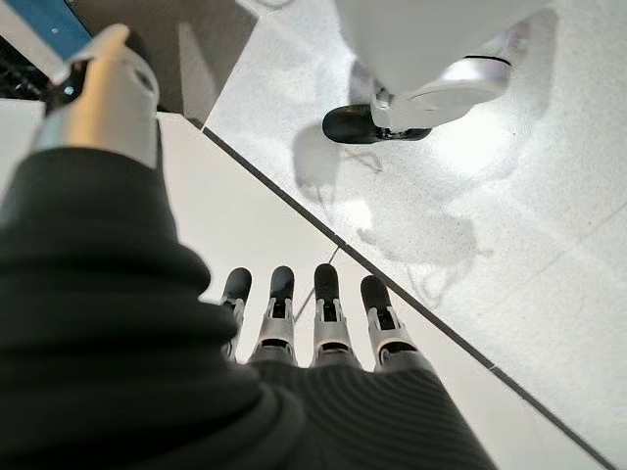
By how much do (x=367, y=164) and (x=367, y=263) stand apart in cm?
19.2

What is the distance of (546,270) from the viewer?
1.721 feet

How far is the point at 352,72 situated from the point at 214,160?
28.1cm

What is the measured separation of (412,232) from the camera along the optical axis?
0.565 m

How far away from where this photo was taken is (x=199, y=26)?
1.957ft

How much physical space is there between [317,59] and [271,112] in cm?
12.1

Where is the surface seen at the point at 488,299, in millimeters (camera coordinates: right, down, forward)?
(349, 145, 561)

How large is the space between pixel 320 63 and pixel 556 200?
441 mm

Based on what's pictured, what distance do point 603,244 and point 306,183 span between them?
1.569 feet

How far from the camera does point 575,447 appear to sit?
0.483 metres

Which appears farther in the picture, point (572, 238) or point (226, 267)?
point (572, 238)

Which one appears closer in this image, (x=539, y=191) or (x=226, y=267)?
(x=226, y=267)

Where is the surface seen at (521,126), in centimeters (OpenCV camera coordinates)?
(35.1, -14.0, 48.3)

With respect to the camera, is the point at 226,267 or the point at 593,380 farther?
the point at 593,380

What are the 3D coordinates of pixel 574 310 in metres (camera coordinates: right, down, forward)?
(0.470, 0.155, 0.527)

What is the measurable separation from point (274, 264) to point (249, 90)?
37.9 cm

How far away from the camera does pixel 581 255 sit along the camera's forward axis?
50.0 cm

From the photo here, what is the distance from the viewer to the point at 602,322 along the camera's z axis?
1.694 feet

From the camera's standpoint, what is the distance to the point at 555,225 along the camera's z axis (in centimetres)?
50.1

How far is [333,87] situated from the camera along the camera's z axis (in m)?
0.548

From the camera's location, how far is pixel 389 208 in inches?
22.28
